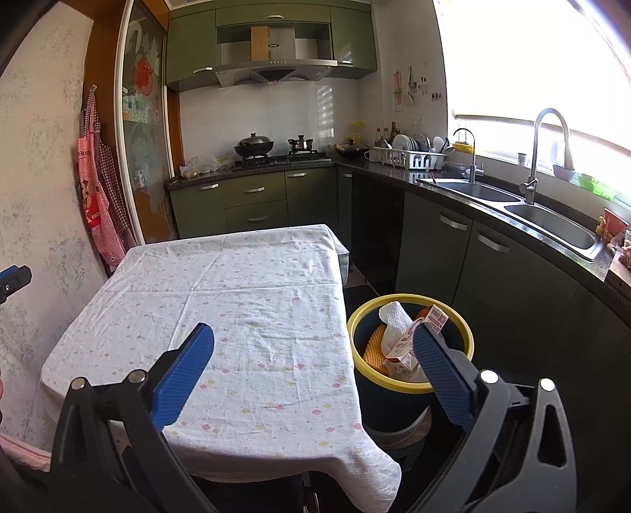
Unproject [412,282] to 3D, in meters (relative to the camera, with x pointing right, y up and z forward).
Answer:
(0.449, -0.107, 1.022)

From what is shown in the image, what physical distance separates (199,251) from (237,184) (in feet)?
3.772

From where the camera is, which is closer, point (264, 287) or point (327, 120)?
point (264, 287)

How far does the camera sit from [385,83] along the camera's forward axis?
60.85 inches

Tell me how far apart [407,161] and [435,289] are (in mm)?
776

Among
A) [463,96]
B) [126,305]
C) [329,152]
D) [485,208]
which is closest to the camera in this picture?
[126,305]

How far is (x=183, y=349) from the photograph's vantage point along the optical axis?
82mm

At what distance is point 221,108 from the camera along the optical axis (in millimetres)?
1730

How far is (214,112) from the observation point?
5.672 feet

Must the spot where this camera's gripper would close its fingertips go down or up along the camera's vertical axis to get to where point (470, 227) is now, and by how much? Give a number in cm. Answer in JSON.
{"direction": "up", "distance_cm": 13.4}

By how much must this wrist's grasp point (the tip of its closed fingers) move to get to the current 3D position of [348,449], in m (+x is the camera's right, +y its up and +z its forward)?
(0.035, -0.156, 0.057)

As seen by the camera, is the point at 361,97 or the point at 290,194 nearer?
the point at 290,194

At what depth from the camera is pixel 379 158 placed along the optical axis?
152.0 cm

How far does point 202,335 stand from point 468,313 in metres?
0.835

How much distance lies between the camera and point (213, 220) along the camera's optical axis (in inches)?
65.72

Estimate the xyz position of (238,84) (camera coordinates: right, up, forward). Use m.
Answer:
(-0.658, 1.539, 1.663)

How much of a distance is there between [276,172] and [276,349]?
1.530 metres

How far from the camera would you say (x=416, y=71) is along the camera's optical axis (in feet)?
4.027

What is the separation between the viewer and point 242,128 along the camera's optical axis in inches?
73.13

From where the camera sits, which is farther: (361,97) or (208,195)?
(361,97)

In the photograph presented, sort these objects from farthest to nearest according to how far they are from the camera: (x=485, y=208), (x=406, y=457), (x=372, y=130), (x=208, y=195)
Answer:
(x=372, y=130) → (x=208, y=195) → (x=485, y=208) → (x=406, y=457)

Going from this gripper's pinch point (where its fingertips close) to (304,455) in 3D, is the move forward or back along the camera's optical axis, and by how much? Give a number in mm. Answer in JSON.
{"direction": "forward", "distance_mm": 50}

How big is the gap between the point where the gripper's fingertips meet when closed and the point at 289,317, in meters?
0.250

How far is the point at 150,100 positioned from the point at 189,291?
154.7cm

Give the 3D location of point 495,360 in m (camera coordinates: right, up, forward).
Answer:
(0.576, -0.319, 0.550)

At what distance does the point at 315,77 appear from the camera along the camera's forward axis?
171.5cm

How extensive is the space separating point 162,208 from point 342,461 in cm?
171.5
